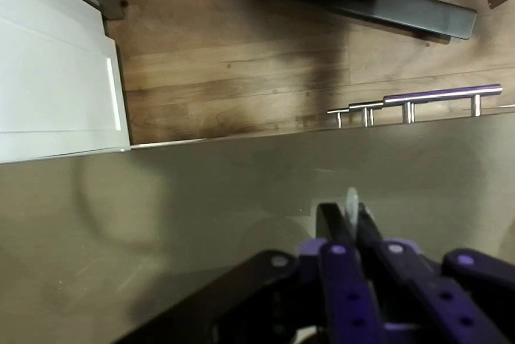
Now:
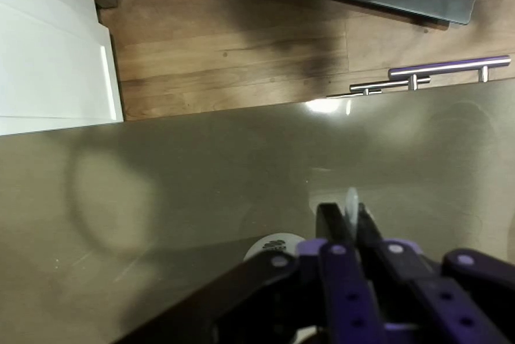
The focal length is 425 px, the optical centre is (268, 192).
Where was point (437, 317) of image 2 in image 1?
on the gripper
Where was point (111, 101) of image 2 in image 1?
[116, 112]
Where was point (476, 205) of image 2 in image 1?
[465, 234]
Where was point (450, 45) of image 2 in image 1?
[451, 59]
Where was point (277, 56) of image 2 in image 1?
[280, 68]
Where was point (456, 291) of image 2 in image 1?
on the gripper
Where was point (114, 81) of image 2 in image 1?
[119, 92]
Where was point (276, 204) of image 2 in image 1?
[272, 231]
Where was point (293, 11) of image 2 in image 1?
[296, 24]
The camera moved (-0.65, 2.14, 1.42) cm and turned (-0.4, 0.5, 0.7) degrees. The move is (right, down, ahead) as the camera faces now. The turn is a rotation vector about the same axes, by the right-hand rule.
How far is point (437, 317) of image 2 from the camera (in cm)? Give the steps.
In image 1: it moves with the camera, so can't triangulate
Depth by eye ≈ 9.1 cm
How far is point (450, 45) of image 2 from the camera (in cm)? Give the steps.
In image 1: (451, 59)
Lens distortion: small
Without the rotation = (451, 59) rotated by (0.4, -0.5, -0.7) degrees = (445, 54)
Shift in y = 54 − 45 = 9 px, too small to triangulate
Depth by eye ≈ 122.0 cm
